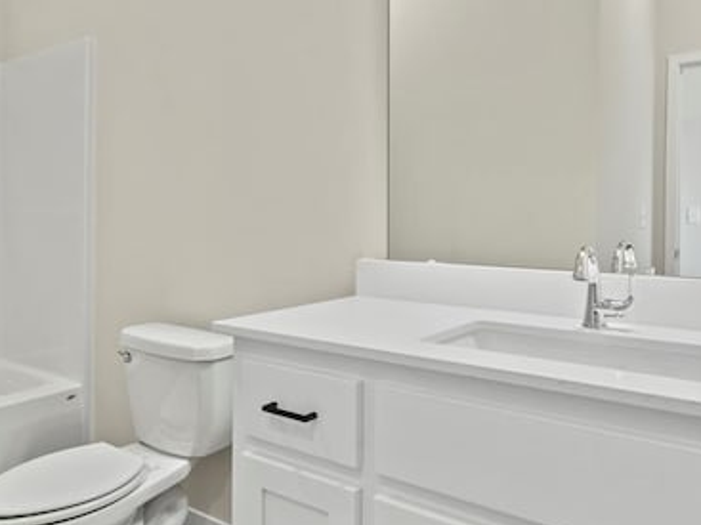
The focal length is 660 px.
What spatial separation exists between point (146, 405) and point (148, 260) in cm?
53

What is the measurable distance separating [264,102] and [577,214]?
3.15 feet

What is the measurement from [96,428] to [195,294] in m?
0.77

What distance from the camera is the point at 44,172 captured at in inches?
101

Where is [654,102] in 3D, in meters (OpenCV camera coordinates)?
(0.62, -0.33, 1.38)

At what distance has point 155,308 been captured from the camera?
224 centimetres

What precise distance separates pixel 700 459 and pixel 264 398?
71 centimetres

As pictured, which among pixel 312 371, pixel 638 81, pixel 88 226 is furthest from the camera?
pixel 88 226

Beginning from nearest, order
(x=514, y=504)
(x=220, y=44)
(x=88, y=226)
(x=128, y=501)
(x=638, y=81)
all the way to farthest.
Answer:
(x=514, y=504) → (x=638, y=81) → (x=128, y=501) → (x=220, y=44) → (x=88, y=226)

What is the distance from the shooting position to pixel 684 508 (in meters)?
0.85

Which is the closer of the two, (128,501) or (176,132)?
(128,501)

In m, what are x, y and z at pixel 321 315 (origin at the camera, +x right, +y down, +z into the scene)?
(-0.06, 0.11, 1.39)

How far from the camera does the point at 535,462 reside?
0.95m

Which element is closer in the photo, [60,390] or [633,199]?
[633,199]

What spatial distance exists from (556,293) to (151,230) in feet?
4.56

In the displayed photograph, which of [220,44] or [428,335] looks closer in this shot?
[428,335]

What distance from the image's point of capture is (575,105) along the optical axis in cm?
145

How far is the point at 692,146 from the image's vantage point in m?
1.34

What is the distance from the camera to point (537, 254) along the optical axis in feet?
4.97

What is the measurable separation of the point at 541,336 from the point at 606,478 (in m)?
0.46

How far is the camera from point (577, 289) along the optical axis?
1.43 metres

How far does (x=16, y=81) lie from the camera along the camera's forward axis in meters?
2.68

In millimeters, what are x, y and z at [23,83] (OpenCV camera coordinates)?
(-1390, -763, 2645)
